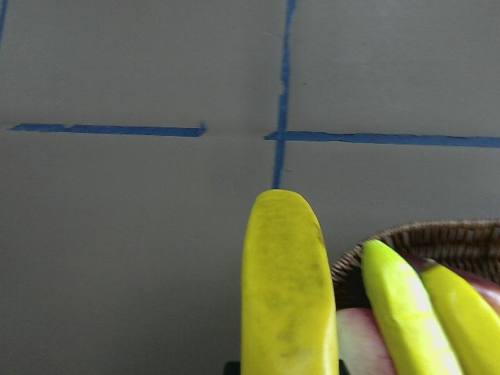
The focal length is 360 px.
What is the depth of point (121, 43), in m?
0.447
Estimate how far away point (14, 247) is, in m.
0.443
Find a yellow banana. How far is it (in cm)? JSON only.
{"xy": [289, 327], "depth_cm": 12.1}
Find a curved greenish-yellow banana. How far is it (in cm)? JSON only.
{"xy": [469, 320], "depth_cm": 18.0}
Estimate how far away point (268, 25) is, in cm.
40.2
